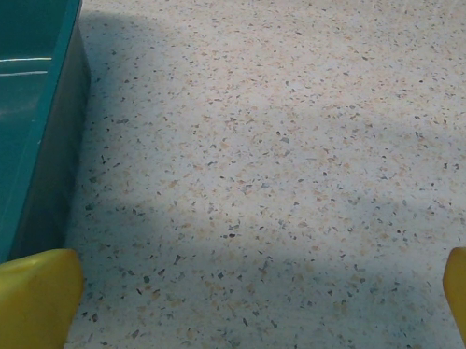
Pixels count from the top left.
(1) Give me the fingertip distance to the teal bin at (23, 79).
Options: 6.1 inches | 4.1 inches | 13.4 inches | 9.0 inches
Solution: 9.0 inches
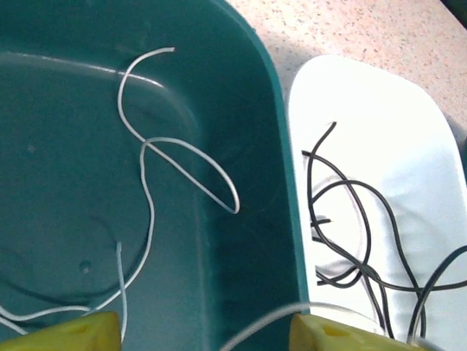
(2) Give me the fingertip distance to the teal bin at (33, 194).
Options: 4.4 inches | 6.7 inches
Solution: 4.4 inches
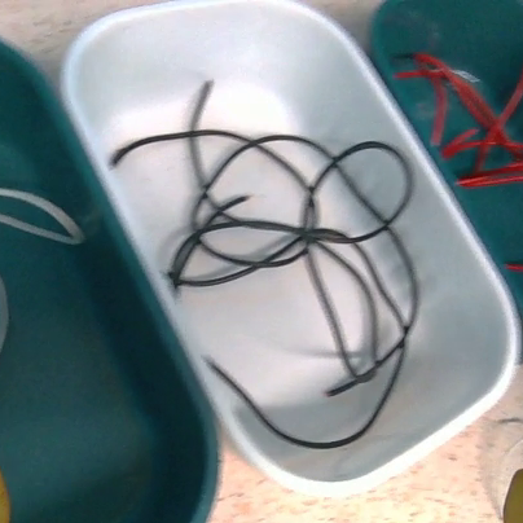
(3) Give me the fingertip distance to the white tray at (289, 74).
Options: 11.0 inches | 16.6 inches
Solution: 11.0 inches
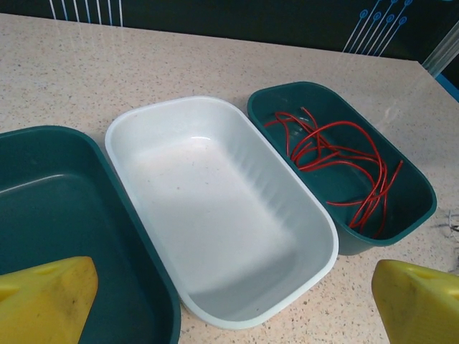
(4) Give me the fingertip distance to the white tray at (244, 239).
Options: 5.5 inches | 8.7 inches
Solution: 8.7 inches
